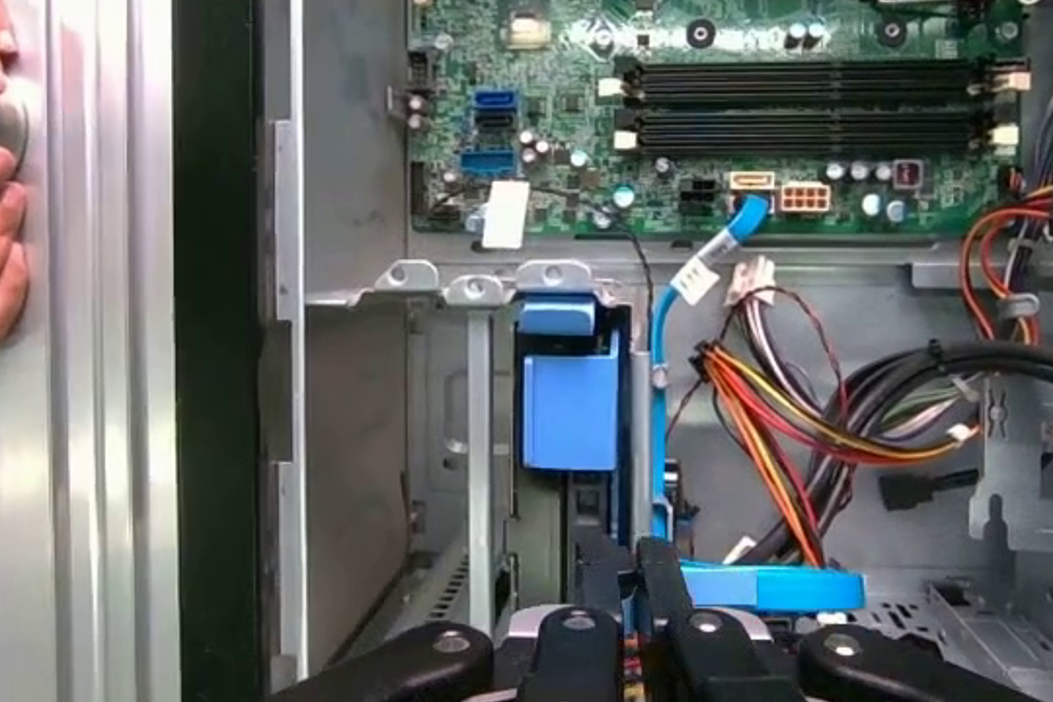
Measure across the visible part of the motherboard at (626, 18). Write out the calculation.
True span: about 24.2 cm
Edges: (412, 18), (1022, 18)
Span in the image = 1022 - 412 = 610 px
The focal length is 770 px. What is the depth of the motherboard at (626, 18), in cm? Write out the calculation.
Depth = focal length * true span / span in the image = 770 * 24.2 / 610 = 30.5 cm
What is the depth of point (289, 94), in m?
0.170
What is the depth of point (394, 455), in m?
0.313
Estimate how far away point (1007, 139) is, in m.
0.280
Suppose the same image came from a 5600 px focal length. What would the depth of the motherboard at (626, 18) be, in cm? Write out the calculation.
Depth = focal length * true span / span in the image = 5600 * 24.2 / 610 = 222.2 cm
